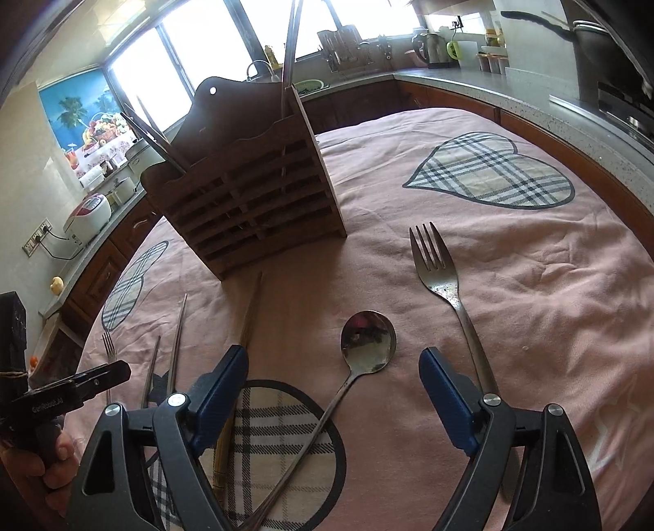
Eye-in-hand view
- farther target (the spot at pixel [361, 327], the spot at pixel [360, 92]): The spot at pixel [360, 92].
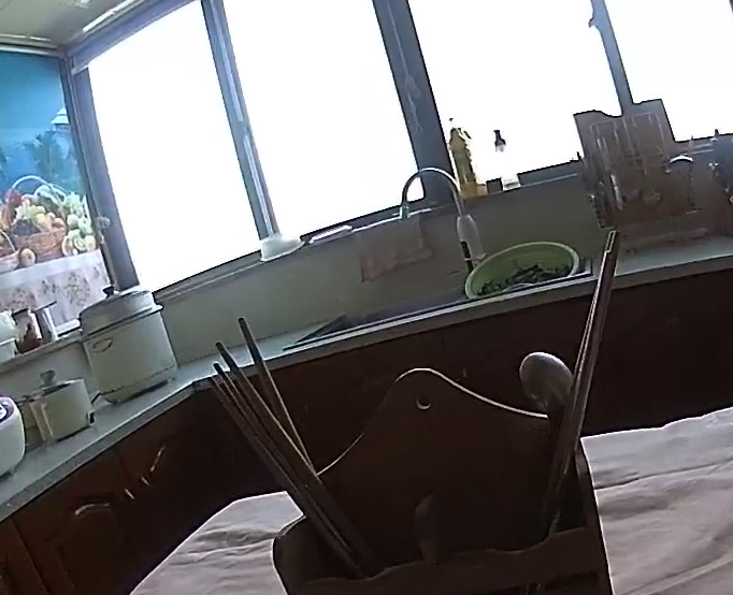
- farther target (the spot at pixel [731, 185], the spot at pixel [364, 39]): The spot at pixel [364, 39].
